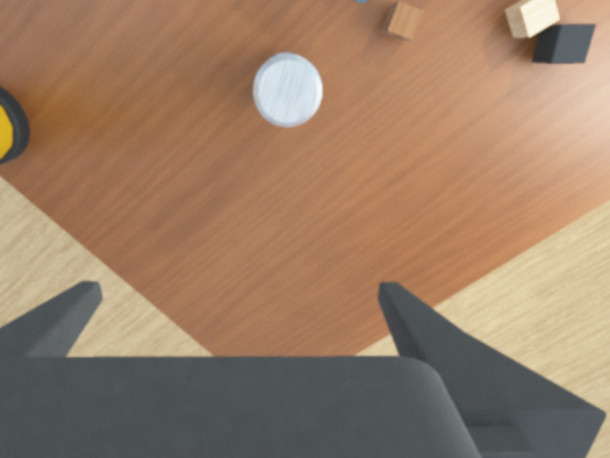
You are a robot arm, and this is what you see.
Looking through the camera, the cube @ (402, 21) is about 38.9 cm away.
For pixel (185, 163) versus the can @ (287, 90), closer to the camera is the can @ (287, 90).
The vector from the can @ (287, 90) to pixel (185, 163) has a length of 20.0 cm.
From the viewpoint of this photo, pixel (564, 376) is 170.5 cm away.
